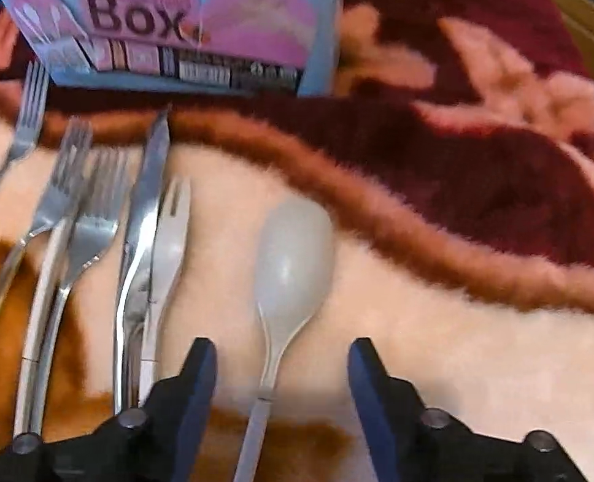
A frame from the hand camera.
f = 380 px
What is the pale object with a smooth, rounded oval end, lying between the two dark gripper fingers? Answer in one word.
Spoon
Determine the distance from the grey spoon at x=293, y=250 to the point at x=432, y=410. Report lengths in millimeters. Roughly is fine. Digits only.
82
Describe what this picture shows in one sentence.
A robot gripper's dark fingers reach over a pale spoon on a plush cream, brown and maroon blanket, with several forks and other cutlery to the left and a pink and blue box behind.
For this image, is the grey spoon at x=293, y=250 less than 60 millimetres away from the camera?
No
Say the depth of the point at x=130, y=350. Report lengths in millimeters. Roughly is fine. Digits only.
125
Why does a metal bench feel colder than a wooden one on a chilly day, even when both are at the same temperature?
Metal conducts heat away from your skin faster than wood does.
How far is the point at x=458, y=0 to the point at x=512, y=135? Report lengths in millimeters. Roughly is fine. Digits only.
136
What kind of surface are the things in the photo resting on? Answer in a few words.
A fuzzy patterned blanket
